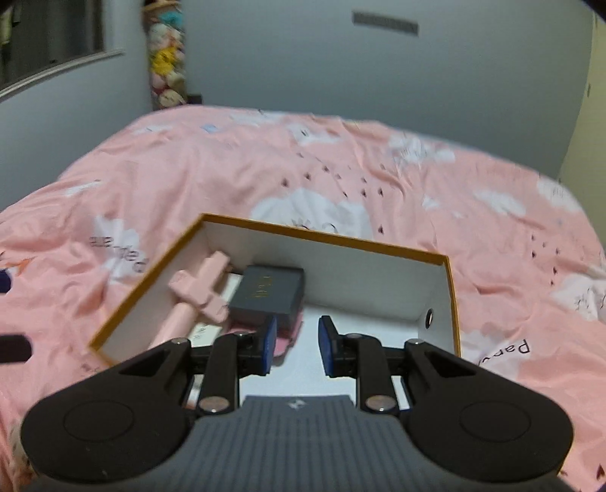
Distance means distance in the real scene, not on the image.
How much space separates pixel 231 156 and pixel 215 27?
5.610 feet

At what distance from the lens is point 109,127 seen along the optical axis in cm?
128.1

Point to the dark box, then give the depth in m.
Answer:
[271,293], 0.310 m

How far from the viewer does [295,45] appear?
1.440m

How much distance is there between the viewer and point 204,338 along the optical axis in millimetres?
288

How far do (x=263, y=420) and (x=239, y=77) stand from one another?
2082mm

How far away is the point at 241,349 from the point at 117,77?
193.9 cm

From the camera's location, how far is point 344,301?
35.6 cm

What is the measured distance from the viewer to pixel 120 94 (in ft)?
4.141

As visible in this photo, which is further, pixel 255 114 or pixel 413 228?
pixel 255 114

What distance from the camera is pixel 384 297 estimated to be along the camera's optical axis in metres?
0.333

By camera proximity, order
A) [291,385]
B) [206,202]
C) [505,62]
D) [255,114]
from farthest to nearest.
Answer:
[505,62] > [255,114] > [206,202] > [291,385]

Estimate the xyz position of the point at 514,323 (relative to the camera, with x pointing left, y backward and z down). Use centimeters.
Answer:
(-28.5, -30.0, 8.9)

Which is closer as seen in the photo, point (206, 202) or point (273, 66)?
point (206, 202)

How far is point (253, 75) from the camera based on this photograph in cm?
161.4

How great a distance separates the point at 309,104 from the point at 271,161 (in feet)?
5.022

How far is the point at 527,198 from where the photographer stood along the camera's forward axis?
612mm

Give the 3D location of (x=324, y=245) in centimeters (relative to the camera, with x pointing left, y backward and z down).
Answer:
(-2.0, -30.8, -1.3)
